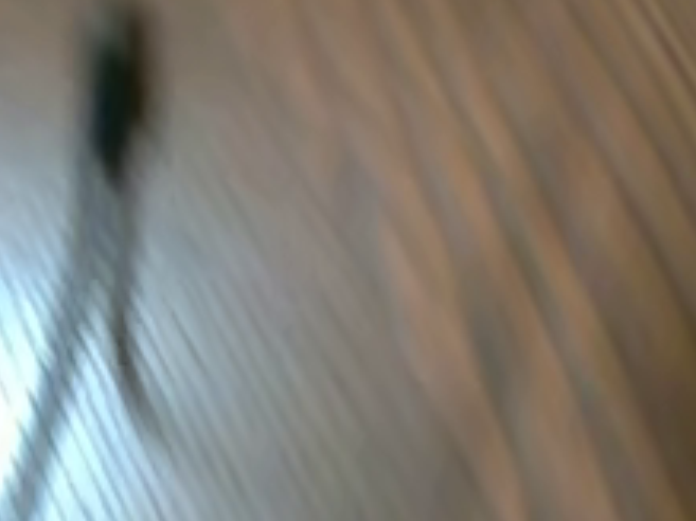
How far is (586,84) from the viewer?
244 millimetres

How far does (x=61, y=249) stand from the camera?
0.255 m

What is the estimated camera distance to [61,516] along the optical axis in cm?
25.0

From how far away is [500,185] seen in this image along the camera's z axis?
24.5 centimetres

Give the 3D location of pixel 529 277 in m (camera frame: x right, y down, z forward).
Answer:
(0.042, 0.004, 0.242)

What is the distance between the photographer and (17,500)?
9.91 inches

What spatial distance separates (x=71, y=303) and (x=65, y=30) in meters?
0.069

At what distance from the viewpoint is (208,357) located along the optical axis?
0.249m

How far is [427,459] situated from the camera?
24.2cm

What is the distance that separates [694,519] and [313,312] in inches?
3.82

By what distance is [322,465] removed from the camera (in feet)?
0.803

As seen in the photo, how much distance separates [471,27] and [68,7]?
10.3 cm

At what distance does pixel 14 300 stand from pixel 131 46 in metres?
0.069

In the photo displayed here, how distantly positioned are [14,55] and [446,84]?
0.361 feet

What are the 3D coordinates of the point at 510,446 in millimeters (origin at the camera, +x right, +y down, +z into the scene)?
(37, 42, 241)

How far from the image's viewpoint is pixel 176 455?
0.249 m

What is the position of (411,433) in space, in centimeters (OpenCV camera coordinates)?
(1.5, 3.9, 24.3)

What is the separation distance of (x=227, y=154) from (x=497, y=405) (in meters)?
0.087
